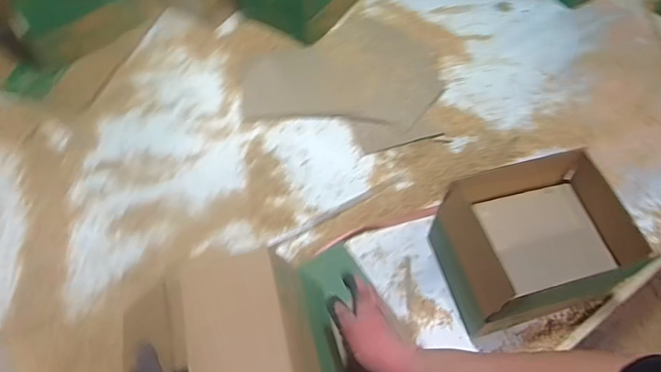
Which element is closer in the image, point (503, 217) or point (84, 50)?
point (503, 217)

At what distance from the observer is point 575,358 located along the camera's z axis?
431 millimetres

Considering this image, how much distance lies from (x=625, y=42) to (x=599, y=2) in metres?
0.142

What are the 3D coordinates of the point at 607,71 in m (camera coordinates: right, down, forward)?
(0.704, -0.290, 1.127)

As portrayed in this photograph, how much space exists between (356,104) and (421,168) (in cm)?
20.6

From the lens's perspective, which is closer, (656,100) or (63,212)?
(63,212)

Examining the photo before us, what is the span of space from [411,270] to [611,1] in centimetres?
99.5

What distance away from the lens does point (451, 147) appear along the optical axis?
0.946m

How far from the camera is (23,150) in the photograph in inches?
36.69

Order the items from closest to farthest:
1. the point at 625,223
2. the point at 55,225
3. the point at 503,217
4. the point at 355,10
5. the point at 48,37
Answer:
1. the point at 625,223
2. the point at 503,217
3. the point at 55,225
4. the point at 48,37
5. the point at 355,10

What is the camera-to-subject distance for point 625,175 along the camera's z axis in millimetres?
945

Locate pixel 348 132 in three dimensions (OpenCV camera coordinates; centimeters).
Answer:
(3.9, -11.0, 96.3)

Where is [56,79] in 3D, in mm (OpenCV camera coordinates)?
(-558, -220, 1020)

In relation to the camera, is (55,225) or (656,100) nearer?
(55,225)

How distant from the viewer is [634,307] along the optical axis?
1619mm

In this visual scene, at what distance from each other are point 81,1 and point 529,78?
38.83 inches

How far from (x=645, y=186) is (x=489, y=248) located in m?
0.557

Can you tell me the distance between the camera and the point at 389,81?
102.9 centimetres

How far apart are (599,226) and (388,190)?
14.63 inches

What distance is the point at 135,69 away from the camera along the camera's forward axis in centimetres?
104.1

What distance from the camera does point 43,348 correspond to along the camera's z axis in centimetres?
73.7

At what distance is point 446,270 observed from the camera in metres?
0.792

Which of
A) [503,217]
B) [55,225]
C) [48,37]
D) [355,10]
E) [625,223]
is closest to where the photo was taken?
[625,223]
